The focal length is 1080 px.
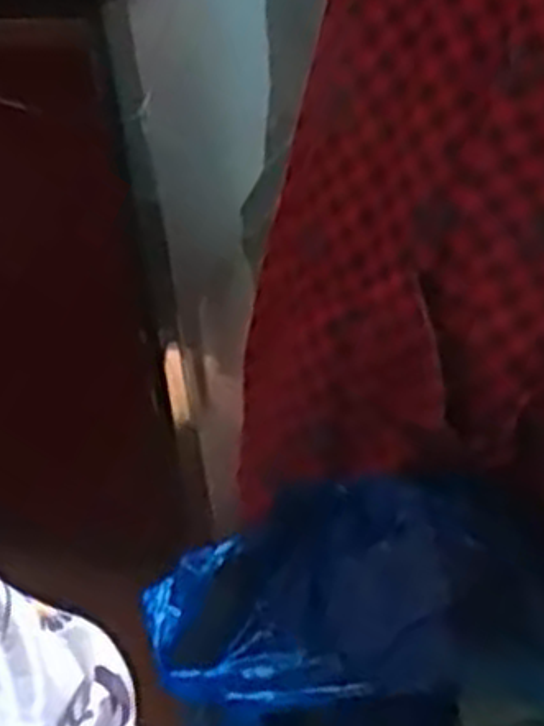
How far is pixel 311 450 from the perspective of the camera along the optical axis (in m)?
0.83

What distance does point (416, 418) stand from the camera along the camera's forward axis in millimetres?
753

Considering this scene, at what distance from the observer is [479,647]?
1.828 feet

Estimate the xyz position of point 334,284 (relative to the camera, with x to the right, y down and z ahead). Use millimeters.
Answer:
(45, -56, 769)

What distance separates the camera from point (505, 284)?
68.5 centimetres

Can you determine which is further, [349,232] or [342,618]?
[349,232]

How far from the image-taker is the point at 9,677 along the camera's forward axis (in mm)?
357

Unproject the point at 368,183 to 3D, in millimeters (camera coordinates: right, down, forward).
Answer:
(66, -121, 720)

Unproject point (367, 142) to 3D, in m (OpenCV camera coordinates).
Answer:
(0.063, -0.146, 0.703)

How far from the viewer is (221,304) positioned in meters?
1.87

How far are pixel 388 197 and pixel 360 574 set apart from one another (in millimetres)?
249

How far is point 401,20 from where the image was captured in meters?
0.67

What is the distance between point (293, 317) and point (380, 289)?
0.356 ft

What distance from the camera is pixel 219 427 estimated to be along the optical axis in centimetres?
182.9

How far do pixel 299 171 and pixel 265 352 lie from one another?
17.4cm

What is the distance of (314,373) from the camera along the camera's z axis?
2.629ft

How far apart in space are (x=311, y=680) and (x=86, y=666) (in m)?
0.20

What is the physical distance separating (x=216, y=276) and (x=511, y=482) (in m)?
1.16

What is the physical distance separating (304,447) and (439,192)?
237 mm
